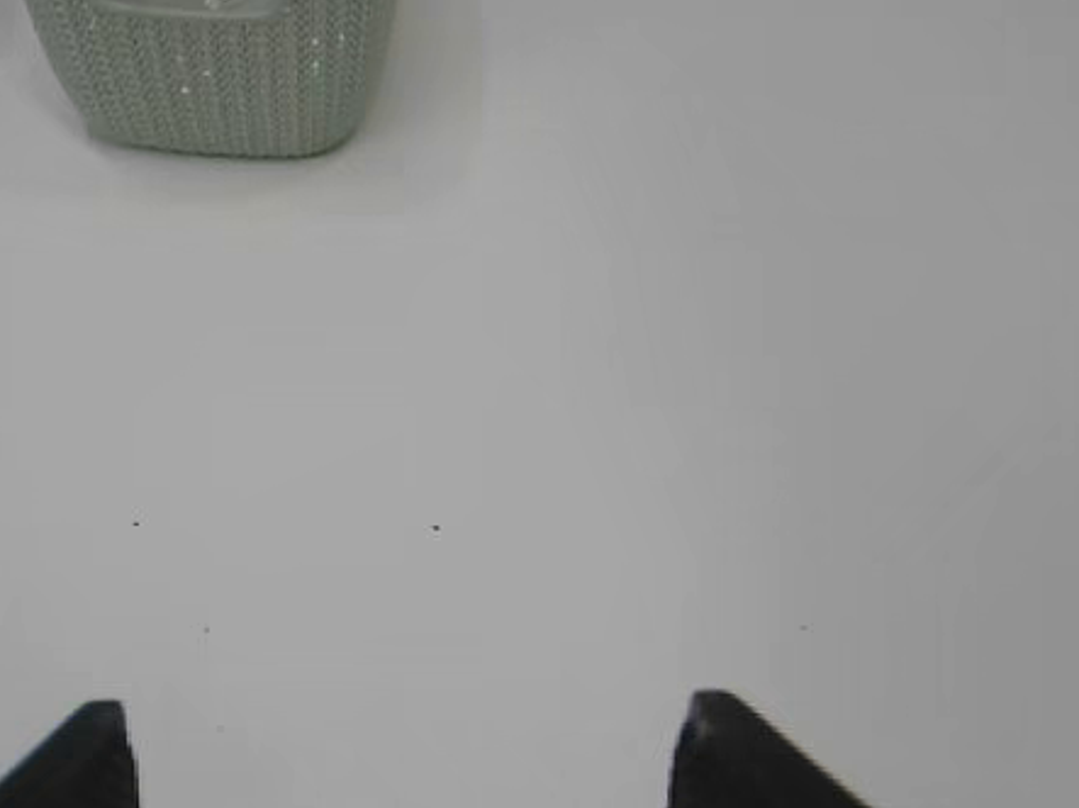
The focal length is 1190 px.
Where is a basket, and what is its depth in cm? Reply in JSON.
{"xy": [208, 52], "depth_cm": 46.3}
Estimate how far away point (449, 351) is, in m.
0.45
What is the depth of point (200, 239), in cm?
48.8
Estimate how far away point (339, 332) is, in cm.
45.9
